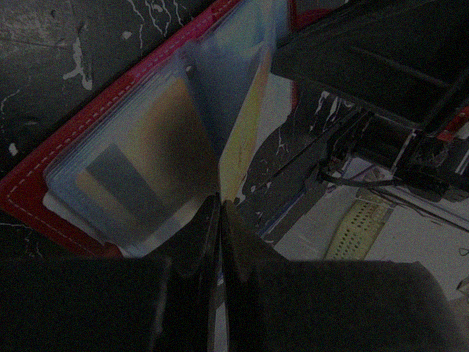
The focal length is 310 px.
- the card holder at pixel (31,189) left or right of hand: left
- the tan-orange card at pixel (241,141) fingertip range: 3 cm
